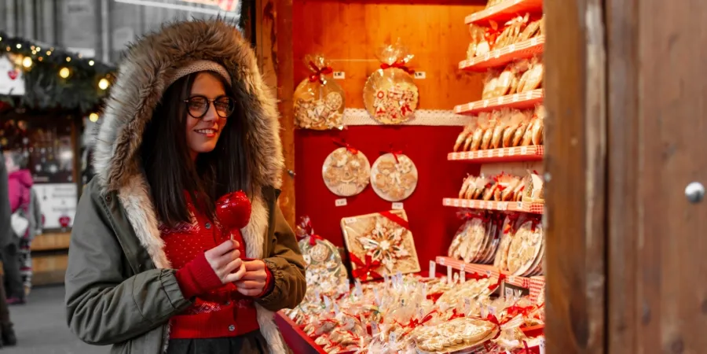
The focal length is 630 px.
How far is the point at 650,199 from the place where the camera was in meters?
0.93

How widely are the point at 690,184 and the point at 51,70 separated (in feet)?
29.5

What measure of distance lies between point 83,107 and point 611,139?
889 cm

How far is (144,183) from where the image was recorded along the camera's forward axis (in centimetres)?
179

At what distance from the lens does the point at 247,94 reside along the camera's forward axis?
6.59 ft

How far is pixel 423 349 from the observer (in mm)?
2406

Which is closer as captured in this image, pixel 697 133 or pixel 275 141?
pixel 697 133

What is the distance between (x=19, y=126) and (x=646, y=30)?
1012 cm

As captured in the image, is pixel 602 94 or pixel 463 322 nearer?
pixel 602 94

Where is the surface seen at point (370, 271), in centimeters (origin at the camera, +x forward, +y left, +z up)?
(426, -12, -64)

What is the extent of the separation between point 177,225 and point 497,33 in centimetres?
267

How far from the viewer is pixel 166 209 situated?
1773mm

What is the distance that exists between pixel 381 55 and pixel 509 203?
158cm

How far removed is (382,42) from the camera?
15.2ft

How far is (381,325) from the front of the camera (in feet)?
9.27

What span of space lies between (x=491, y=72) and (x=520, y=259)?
47.6 inches

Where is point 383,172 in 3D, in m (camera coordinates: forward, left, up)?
(4.63, -0.22, 0.03)

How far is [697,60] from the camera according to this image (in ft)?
2.95

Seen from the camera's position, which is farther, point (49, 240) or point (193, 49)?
point (49, 240)

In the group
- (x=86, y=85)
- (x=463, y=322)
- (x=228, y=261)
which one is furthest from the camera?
(x=86, y=85)

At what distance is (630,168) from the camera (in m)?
0.94

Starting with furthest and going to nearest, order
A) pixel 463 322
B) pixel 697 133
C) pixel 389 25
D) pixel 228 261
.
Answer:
pixel 389 25 → pixel 463 322 → pixel 228 261 → pixel 697 133

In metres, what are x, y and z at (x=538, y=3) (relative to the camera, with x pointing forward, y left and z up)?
(3.49, -1.03, 0.97)
